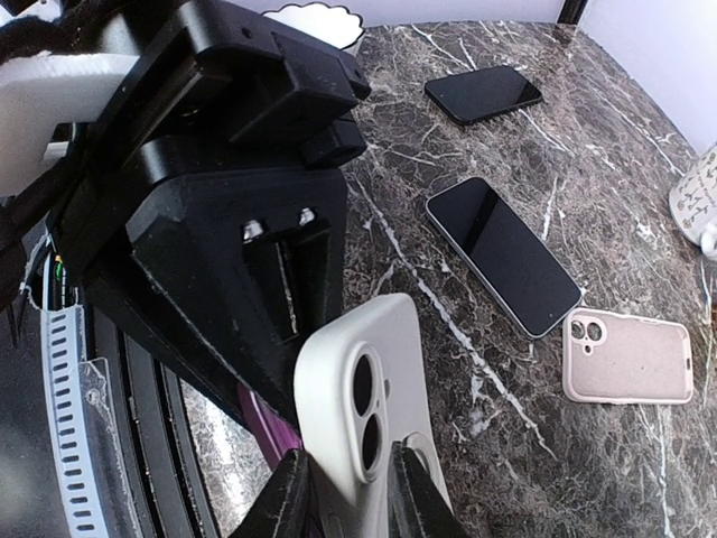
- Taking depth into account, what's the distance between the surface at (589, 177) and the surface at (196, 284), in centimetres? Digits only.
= 41
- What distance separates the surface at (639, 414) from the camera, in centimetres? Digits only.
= 24
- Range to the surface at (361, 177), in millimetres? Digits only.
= 334
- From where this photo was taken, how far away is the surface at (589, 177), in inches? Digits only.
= 14
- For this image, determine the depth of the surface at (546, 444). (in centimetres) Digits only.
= 24
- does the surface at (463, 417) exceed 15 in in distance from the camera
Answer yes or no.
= no
